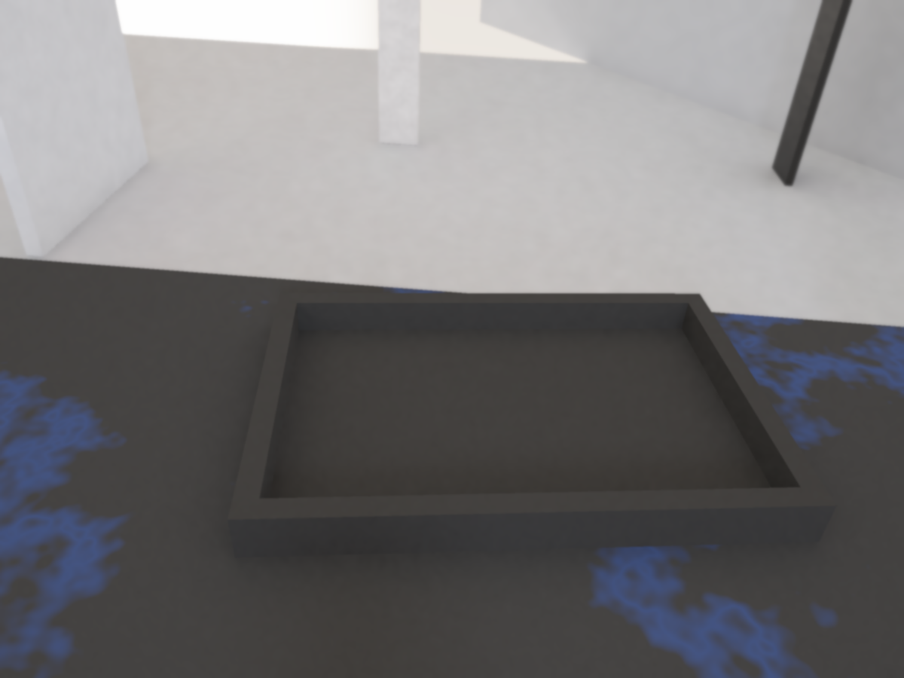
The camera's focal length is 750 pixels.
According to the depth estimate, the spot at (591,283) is 220.7 cm from the camera.
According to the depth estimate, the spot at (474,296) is 30.3 cm from the camera.
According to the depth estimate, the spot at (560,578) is 21.1 cm from the camera.
